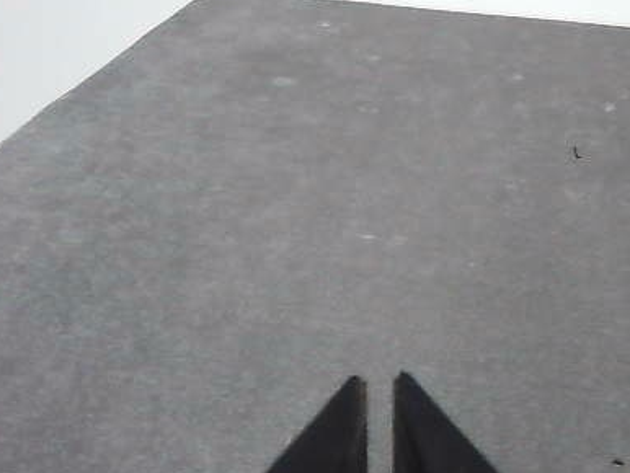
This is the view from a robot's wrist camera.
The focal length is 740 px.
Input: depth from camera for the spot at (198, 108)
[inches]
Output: Its depth is about 19.9 inches.
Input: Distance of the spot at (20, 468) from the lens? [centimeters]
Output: Looks like 26.2 centimeters.
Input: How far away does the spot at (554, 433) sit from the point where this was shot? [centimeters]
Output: Somewhere near 27.0 centimeters.
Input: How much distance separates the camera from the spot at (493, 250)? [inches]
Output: I'd say 14.5 inches.
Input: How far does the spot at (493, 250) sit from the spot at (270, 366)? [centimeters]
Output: Around 13.5 centimeters.
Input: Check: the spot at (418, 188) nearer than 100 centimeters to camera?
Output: Yes.
